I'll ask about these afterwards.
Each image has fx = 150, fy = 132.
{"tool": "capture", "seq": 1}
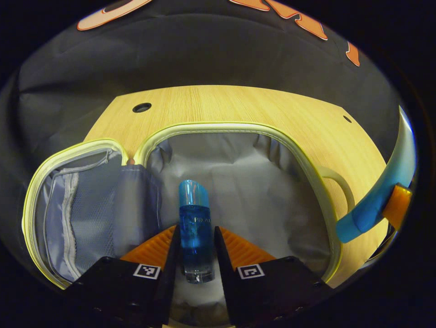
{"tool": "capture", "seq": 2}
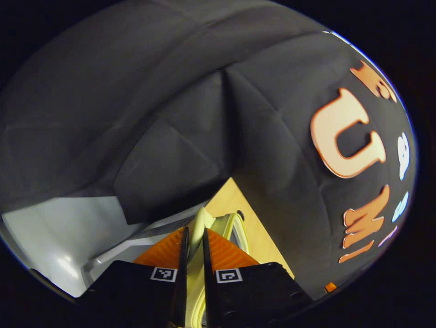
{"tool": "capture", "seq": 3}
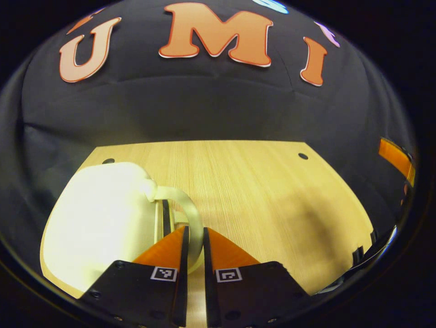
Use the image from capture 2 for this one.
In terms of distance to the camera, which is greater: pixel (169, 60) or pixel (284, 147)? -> Pixel (284, 147).
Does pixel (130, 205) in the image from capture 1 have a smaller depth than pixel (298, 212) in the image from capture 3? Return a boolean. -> True
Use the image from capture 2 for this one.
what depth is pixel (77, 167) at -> 36.4 cm.
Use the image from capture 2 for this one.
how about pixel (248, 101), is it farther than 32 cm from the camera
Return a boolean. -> True
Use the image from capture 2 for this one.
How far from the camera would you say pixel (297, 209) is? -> 59.2 cm.
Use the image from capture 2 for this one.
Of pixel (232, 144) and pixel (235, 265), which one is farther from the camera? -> Pixel (232, 144).
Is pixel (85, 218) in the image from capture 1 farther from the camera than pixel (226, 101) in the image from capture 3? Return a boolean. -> False
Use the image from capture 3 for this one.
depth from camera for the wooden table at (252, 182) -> 48.9 cm.
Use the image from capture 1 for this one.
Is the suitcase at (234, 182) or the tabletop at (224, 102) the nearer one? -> The suitcase.
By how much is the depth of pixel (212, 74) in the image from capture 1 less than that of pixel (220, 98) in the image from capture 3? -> 8.1 cm.
